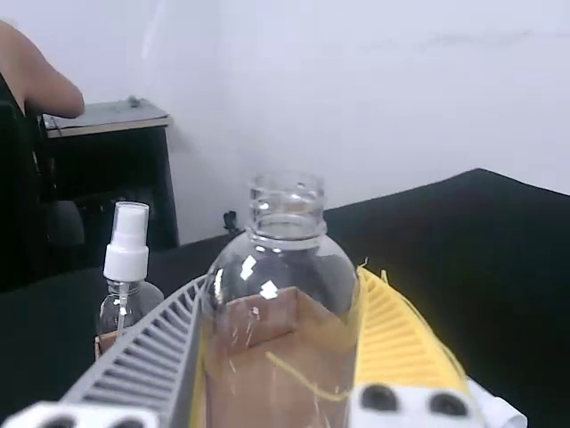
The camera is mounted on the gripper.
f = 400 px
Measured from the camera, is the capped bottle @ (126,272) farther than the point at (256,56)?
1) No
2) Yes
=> 1)
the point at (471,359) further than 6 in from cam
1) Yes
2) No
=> 1)
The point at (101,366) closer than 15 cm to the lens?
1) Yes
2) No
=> 1)
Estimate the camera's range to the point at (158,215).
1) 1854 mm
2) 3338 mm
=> 1)
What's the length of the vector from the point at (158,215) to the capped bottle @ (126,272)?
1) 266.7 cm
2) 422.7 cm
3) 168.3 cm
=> 3)
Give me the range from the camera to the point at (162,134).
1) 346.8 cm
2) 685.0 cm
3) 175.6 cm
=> 3)
